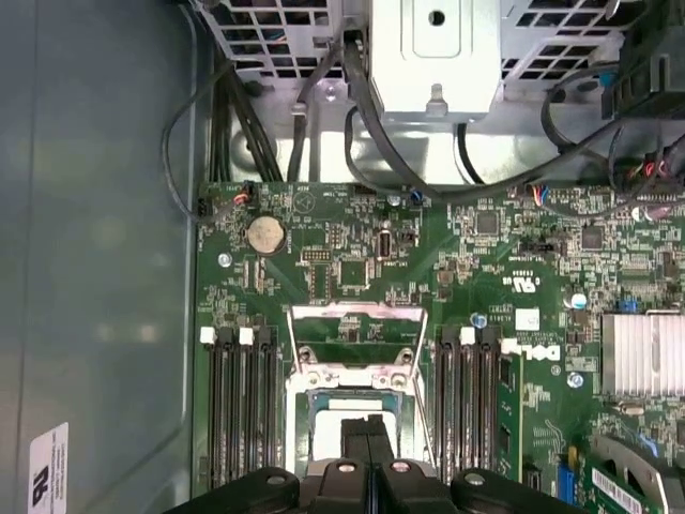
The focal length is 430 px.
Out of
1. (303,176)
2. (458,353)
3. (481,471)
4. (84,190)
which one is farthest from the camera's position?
(303,176)

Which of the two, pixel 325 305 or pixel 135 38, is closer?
pixel 135 38

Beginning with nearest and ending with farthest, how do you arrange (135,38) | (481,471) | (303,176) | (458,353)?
(481,471) → (135,38) → (458,353) → (303,176)

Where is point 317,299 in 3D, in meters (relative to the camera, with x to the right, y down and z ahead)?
(-0.013, 0.021, 0.236)

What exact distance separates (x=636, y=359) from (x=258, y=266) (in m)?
0.208

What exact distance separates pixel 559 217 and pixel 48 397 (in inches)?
9.65

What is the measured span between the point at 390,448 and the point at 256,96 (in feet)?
0.708

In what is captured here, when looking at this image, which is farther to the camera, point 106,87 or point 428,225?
point 428,225

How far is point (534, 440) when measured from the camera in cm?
23.1

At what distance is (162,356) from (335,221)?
113 millimetres

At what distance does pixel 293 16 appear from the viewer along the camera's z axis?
188 millimetres

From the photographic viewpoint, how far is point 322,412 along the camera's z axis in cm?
22.6

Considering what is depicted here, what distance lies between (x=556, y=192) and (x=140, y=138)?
0.213 metres

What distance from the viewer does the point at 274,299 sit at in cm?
23.7

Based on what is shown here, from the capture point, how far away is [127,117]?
0.557 ft

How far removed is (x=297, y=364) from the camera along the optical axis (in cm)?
21.0

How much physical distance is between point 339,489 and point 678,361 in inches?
8.66

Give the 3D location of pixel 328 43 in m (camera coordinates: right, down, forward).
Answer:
(-0.006, -0.108, 0.209)

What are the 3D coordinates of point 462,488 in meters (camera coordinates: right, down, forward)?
(0.029, 0.054, 0.101)

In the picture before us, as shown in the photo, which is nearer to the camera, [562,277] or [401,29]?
[401,29]

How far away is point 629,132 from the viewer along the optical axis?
0.235 meters

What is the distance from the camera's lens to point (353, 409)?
0.744 feet

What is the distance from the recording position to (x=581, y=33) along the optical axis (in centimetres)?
19.6
